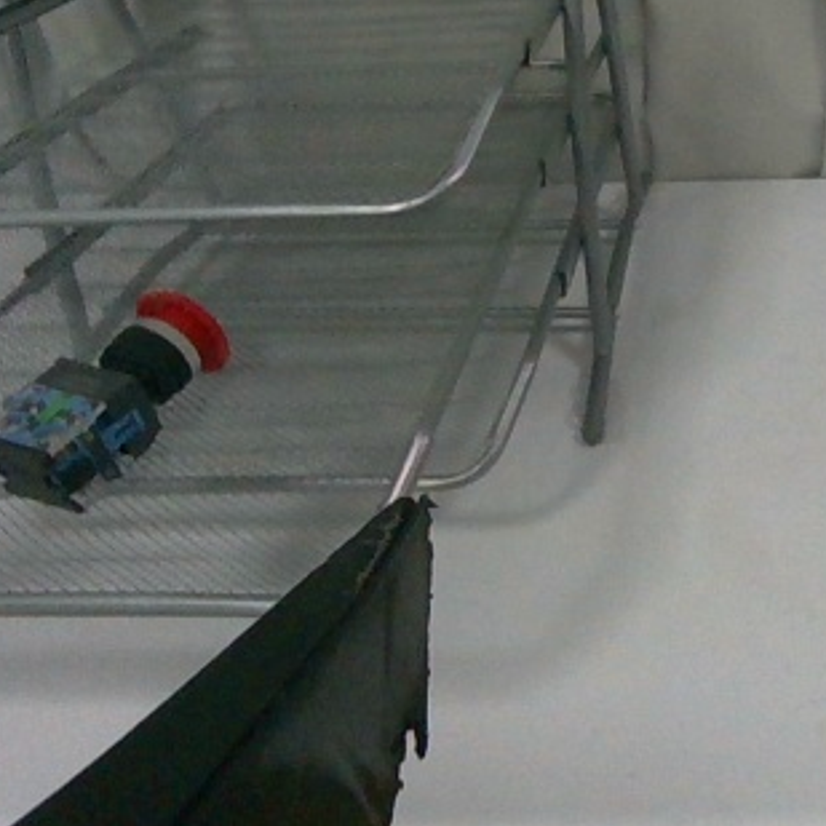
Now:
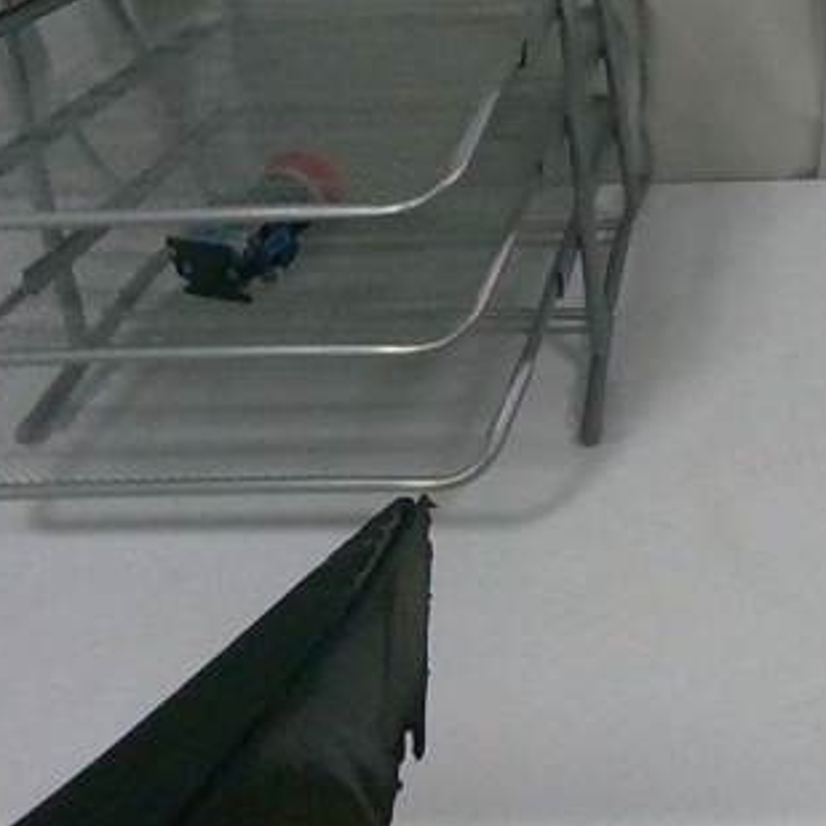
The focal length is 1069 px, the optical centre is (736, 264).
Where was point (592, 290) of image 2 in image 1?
[595, 288]
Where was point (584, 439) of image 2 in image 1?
[586, 438]
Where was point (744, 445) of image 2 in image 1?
[747, 444]
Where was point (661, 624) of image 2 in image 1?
[664, 624]
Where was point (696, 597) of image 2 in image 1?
[698, 597]
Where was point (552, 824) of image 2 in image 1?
[554, 825]
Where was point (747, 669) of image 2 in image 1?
[749, 670]
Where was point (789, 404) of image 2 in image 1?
[792, 404]
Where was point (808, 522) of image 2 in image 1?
[811, 522]
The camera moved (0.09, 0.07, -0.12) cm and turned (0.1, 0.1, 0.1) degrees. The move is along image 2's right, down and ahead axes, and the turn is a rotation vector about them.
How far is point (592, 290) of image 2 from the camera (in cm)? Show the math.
Same point in image 1: (595, 288)
Lens distortion: small
Without the rotation = (595, 288) rotated by (-0.1, -0.1, -0.1) degrees = (593, 290)
Disparity in x = 593 - 592 = 1 px, too small to triangulate
Estimated depth: about 54.8 cm
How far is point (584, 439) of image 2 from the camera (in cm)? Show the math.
Same point in image 1: (586, 438)
Lens distortion: small
Without the rotation = (586, 438) rotated by (-0.1, -0.1, -0.1) degrees = (584, 440)
Disparity in y = 440 - 439 = 1 px, too small to triangulate
Estimated depth: about 51.9 cm
